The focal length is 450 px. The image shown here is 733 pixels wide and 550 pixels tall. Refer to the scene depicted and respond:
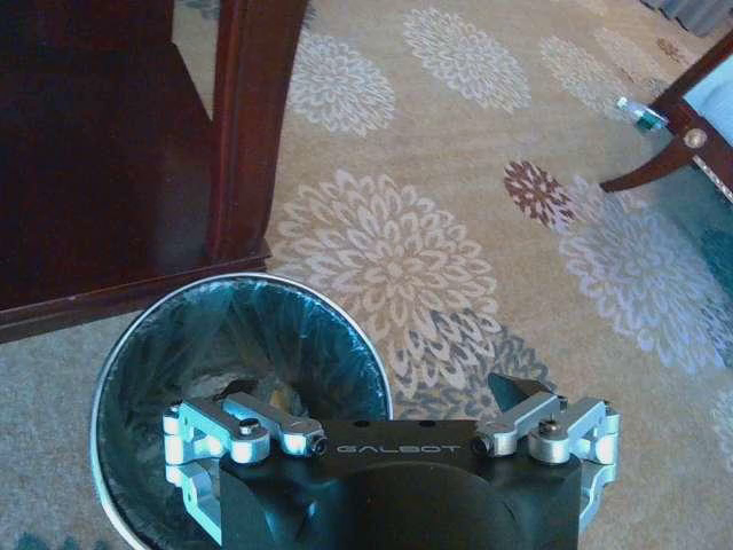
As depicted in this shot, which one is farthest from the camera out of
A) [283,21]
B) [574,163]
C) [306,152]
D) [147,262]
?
[574,163]

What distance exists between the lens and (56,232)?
0.53 meters

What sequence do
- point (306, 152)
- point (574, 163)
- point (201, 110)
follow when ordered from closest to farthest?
point (201, 110) < point (306, 152) < point (574, 163)

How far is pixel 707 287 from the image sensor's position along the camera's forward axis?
119.1cm

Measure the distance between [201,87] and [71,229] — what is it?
1.301 ft

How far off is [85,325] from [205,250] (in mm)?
173

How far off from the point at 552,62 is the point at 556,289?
0.97m

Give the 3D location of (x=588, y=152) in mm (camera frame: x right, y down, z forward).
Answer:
(655, -360, 1285)

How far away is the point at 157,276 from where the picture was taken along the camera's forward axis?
561 mm

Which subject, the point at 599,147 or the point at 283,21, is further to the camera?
the point at 599,147

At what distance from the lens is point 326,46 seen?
1.03 metres

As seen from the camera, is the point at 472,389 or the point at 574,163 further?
the point at 574,163

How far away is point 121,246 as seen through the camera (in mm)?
559

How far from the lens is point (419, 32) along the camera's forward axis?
124.1 centimetres

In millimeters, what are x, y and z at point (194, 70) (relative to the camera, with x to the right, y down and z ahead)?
(-310, -386, 828)

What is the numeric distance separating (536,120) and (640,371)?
724 millimetres

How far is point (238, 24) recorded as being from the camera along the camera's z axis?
0.37m

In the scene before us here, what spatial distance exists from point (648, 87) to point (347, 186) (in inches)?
62.41

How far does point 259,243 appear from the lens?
63.0cm

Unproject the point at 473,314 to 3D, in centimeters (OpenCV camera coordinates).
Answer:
(20.4, 6.7, 81.5)

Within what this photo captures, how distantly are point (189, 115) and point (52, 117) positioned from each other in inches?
7.17

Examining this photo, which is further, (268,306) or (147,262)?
(147,262)

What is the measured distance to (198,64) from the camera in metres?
0.84
